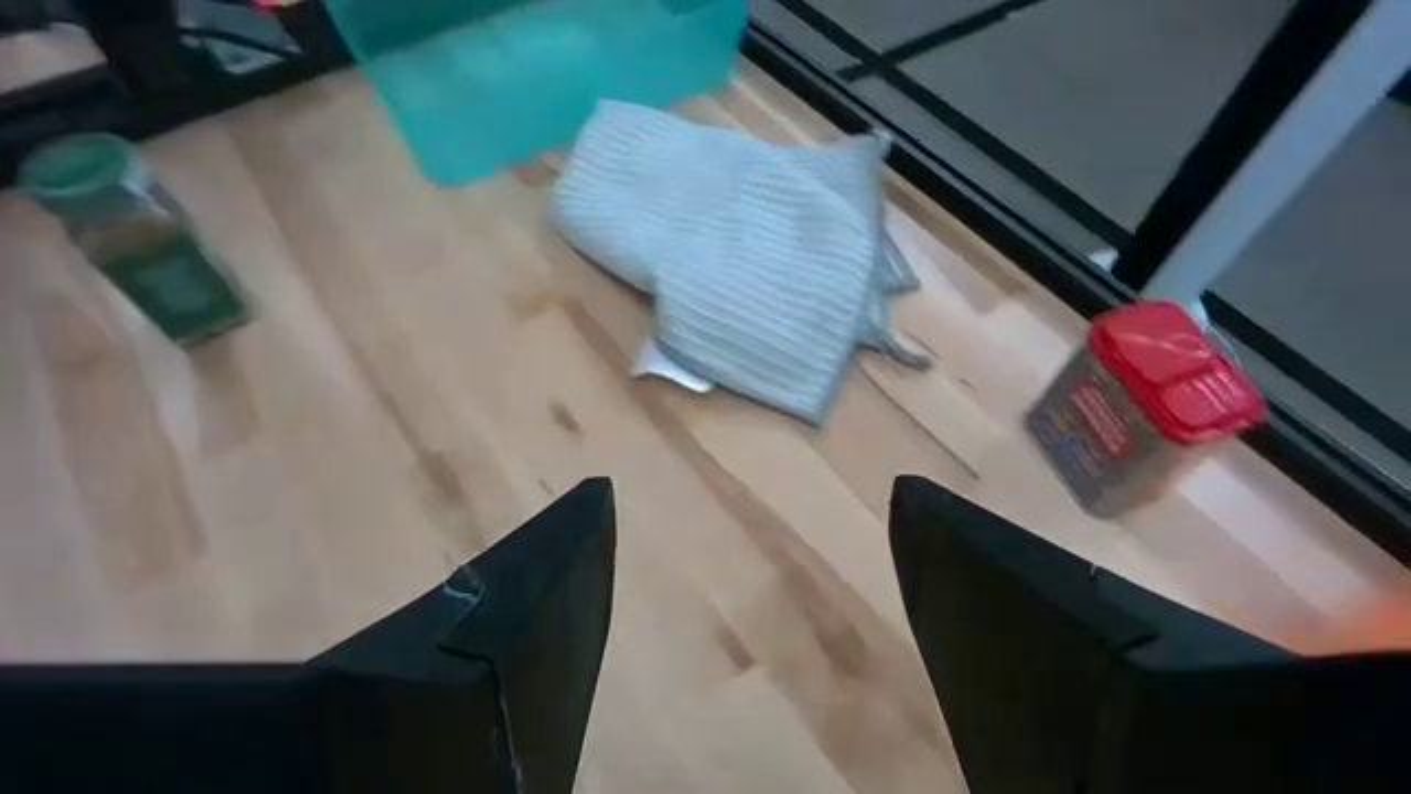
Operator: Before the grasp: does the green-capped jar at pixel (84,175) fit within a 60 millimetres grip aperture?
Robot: yes
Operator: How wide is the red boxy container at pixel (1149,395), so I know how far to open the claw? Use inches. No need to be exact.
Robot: approximately 4 inches
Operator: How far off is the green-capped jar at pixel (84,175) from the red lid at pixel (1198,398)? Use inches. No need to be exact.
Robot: approximately 19 inches
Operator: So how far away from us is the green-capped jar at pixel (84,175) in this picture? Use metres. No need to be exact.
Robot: approximately 0.32 metres
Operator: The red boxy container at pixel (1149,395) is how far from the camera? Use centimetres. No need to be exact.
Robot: approximately 29 centimetres
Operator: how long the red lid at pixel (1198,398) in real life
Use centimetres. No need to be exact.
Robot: approximately 7 centimetres
